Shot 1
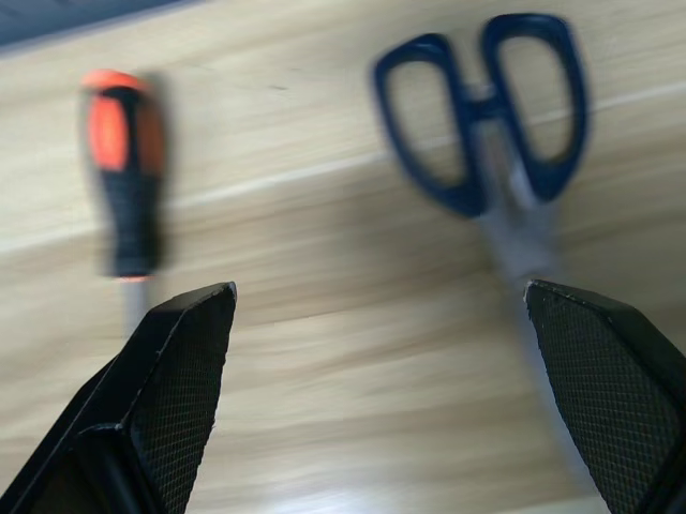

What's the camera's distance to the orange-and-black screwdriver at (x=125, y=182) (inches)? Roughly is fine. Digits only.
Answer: 7
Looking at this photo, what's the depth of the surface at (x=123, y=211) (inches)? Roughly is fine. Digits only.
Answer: 7
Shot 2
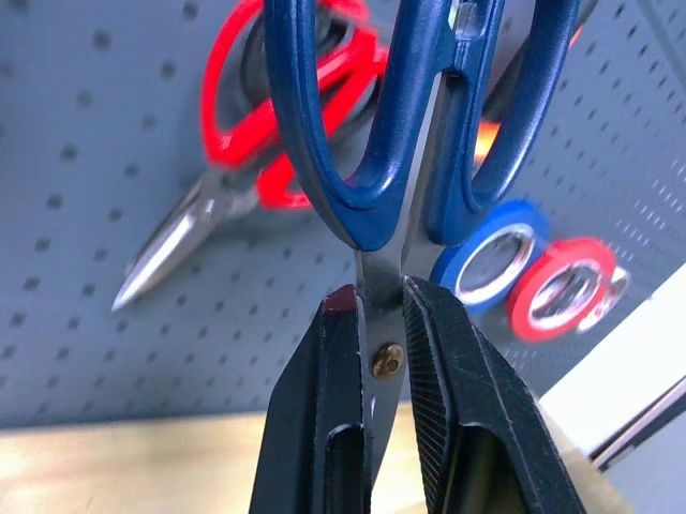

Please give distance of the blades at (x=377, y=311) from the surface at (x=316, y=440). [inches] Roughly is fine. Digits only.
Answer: 2
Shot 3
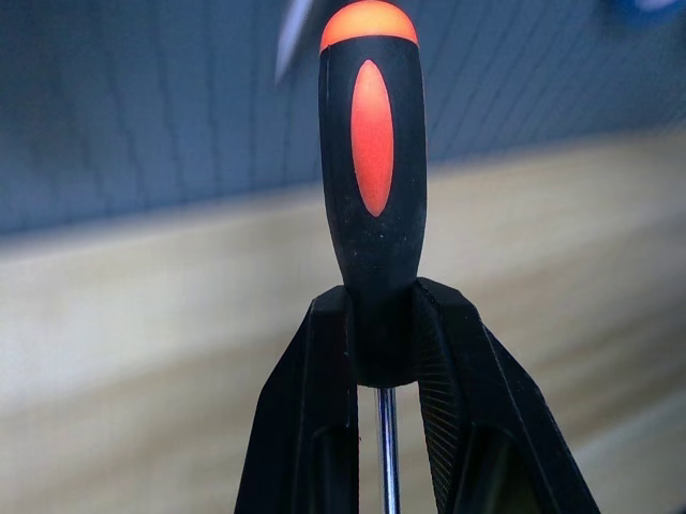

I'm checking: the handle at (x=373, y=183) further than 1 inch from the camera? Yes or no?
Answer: Yes
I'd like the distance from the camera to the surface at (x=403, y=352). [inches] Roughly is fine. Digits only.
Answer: 4
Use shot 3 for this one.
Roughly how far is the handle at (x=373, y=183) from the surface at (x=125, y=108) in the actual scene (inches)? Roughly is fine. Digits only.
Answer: 8
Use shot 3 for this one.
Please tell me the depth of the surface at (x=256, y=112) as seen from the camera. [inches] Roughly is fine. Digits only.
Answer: 11
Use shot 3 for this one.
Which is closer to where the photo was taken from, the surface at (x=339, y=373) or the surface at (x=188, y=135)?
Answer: surface at (x=339, y=373)
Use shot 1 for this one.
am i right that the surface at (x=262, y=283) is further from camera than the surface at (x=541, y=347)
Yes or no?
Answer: Yes
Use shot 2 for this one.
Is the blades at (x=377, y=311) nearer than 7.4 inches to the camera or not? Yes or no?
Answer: Yes
